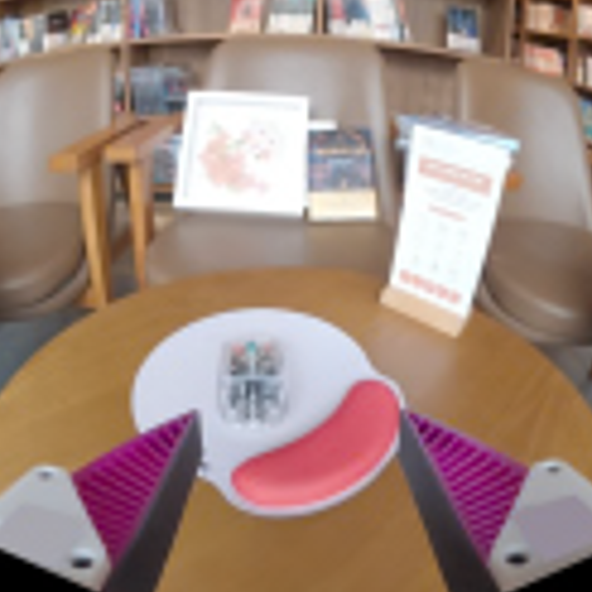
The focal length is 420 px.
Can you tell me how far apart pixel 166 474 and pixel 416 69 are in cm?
227.1

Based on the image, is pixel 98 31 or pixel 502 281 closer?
pixel 502 281

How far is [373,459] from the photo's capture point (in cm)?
31.8

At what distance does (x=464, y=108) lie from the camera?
93.5cm

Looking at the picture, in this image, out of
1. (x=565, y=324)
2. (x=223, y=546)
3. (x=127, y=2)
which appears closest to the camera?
(x=223, y=546)

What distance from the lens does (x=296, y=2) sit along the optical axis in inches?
59.69

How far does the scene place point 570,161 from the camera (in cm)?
98.2

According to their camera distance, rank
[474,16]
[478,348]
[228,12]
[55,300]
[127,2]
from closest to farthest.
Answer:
[478,348] → [55,300] → [127,2] → [474,16] → [228,12]

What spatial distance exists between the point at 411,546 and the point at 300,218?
76.2cm

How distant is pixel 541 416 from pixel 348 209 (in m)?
0.669

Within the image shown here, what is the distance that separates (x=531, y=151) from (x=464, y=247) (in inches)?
31.09

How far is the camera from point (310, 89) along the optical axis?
974 millimetres

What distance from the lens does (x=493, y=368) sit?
1.389 feet

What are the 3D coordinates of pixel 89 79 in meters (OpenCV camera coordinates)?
(-0.573, -0.578, 0.939)

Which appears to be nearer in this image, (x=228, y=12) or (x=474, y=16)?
(x=474, y=16)

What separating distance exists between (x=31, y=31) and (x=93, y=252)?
1724 mm

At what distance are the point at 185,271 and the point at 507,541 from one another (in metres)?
0.713

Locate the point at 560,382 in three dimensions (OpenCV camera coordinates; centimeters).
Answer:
(29.5, 10.4, 39.8)

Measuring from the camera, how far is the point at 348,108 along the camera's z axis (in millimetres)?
979

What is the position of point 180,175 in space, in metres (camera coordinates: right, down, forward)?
(-0.271, -0.276, 0.929)

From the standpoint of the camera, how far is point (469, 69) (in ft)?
3.021

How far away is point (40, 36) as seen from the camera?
1.558 metres

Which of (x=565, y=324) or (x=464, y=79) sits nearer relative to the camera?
(x=565, y=324)
